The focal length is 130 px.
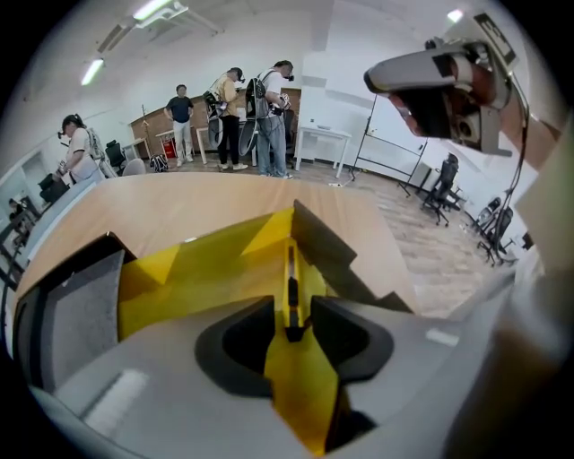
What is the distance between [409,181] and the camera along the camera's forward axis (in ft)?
9.044

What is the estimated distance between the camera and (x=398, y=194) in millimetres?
2291

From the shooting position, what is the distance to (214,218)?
0.620 feet

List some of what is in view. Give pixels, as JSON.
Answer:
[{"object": "utility knife", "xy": [290, 269]}, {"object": "yellow box", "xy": [179, 280]}]

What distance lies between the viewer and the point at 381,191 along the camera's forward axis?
2263mm

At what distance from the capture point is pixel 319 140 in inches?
100.47

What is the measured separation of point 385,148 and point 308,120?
5.827ft

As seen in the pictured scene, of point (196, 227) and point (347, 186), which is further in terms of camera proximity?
point (347, 186)

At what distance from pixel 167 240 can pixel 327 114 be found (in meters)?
3.196

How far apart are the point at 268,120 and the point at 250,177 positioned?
1540 mm

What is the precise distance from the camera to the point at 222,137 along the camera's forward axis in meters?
1.777

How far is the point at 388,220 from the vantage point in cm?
162.4

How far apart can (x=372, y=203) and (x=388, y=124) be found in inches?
118.30

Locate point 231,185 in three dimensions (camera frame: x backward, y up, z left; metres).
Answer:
(-0.257, 0.091, 0.122)

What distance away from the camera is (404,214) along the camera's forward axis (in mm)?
1796

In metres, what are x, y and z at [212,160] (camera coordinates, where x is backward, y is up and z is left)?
(-2.564, 1.547, 1.755)

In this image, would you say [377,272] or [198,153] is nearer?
[377,272]
